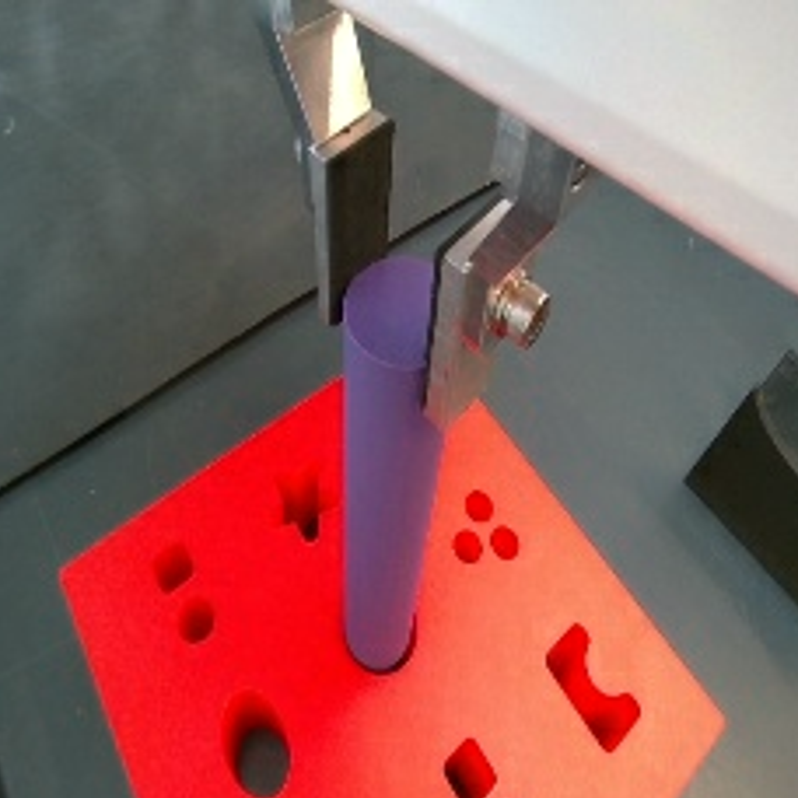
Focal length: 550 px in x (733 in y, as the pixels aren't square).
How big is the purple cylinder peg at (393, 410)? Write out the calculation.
Real size ≈ 14.7 cm
Edges: (393, 260), (393, 666)
Size in the image = 666 − 260 = 406 px
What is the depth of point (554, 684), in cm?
25.5
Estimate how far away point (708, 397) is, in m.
0.403
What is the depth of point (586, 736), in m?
0.246
